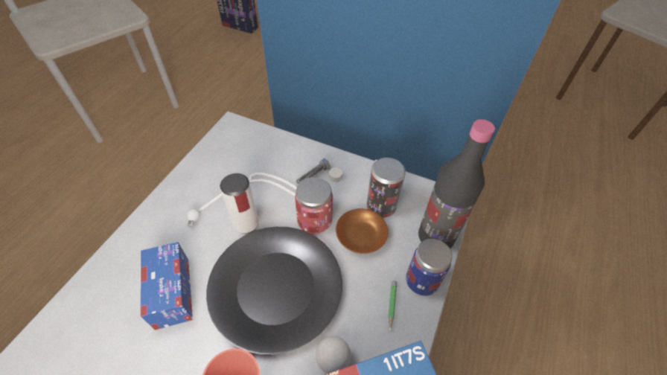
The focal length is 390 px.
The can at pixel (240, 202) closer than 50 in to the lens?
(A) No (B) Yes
(B) Yes
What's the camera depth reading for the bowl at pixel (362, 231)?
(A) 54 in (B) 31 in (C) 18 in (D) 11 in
(B) 31 in
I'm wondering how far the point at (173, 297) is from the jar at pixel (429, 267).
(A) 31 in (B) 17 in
(B) 17 in
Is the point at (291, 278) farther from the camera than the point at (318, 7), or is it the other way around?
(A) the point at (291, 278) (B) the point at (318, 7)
(B) the point at (318, 7)
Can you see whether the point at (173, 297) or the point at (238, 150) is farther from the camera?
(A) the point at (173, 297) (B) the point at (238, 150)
(B) the point at (238, 150)
